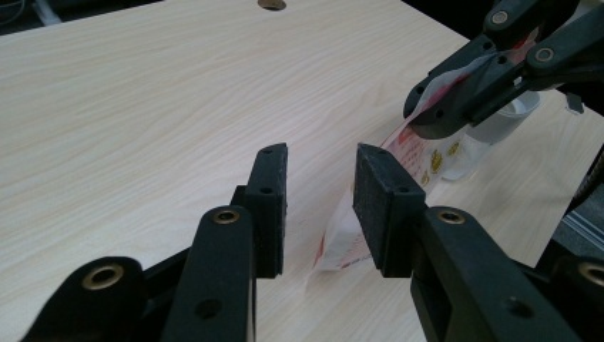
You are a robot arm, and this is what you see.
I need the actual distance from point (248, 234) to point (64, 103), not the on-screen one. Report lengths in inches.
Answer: 14 in.
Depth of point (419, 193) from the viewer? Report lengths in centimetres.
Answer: 8 cm.
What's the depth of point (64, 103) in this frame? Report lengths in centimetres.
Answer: 33 cm.
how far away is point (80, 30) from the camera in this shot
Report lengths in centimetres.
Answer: 40 cm.
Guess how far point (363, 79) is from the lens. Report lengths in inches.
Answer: 17 in.
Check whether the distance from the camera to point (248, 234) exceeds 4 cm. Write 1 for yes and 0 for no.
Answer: 1
